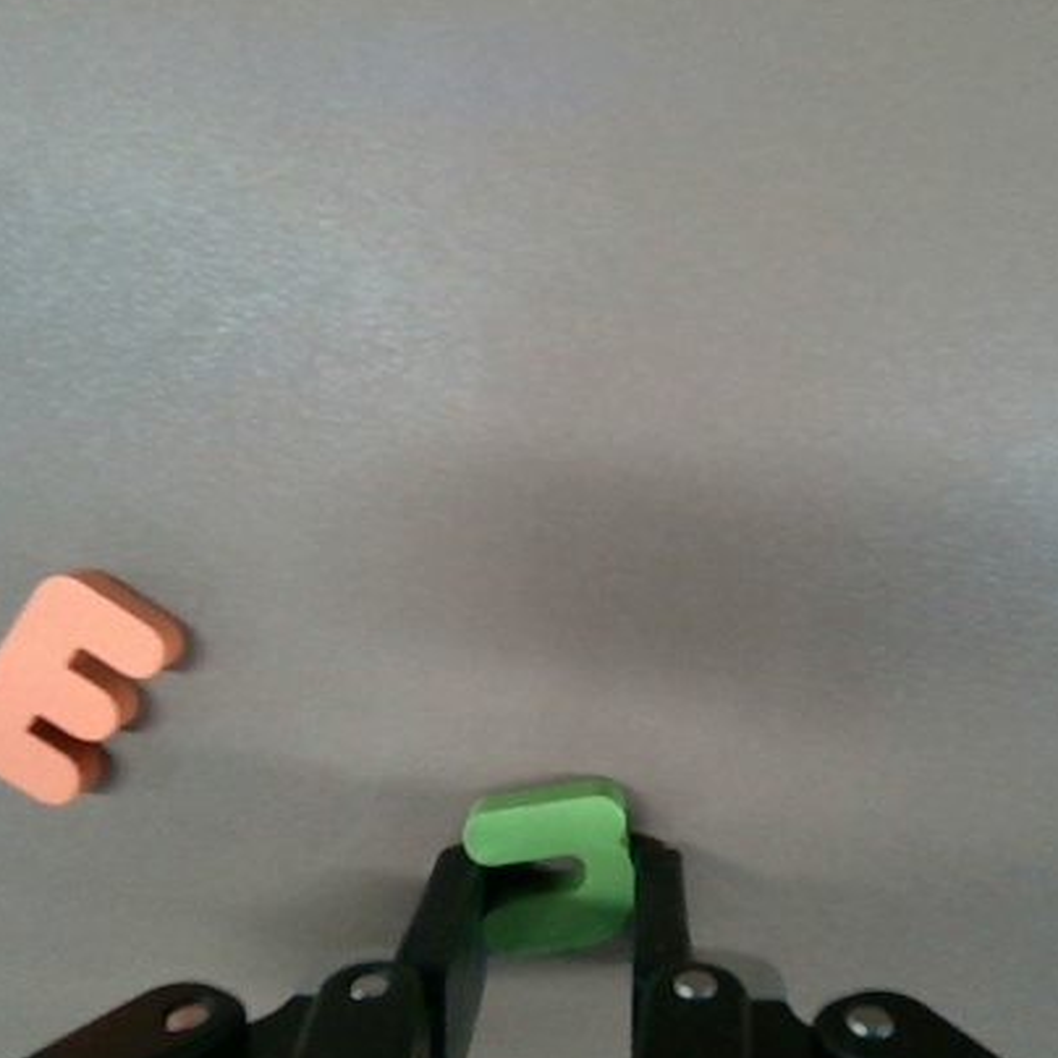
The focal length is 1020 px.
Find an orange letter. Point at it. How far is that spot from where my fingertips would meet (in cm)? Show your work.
Where the fingertips would meet: pixel (557, 940), depth ≈ 16.4 cm
Orange letter: pixel (66, 682), depth ≈ 14.5 cm
Forward = object depth − fingertip depth = 14.5 − 16.4 = -1.9 cm
Right of the fingertips ≈ -6.9 cm
Down from the fingertips ≈ -4.4 cm
Straight-line distance = √(forward² + right² + down²) = √((-1.9)² + (-6.9)² + (-4.4)²) = 8.4 cm
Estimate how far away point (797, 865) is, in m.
0.161
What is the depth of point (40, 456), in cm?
14.8
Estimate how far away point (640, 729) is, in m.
0.157
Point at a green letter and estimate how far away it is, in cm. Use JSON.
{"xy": [548, 828], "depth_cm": 15.0}
